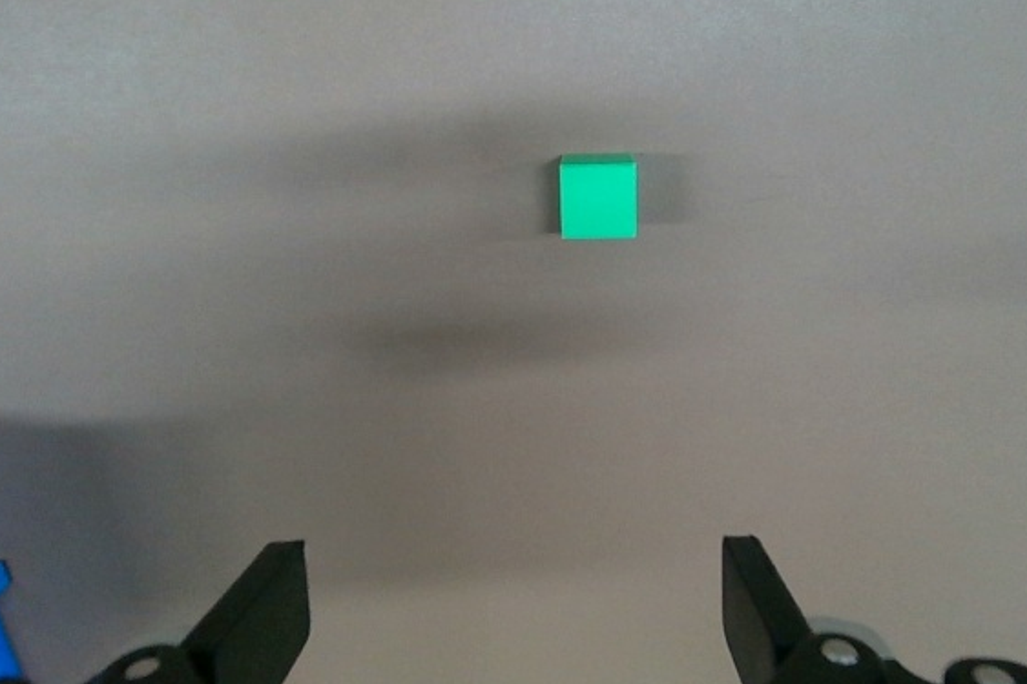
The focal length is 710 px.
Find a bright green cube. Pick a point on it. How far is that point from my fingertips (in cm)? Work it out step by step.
Where the fingertips would meet: pixel (516, 549), depth ≈ 16.4 cm
Bright green cube: pixel (597, 181), depth ≈ 32.8 cm
Forward = object depth − fingertip depth = 32.8 − 16.4 = 16.4 cm
Right of the fingertips ≈ 2.7 cm
Down from the fingertips ≈ -11.1 cm
Total distance = √(forward² + right² + down²) = √(16.4² + 2.7² + (-11.1)²) = 20.0 cm
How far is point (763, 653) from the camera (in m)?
0.118
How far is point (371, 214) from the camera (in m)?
0.368
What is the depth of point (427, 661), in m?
0.468
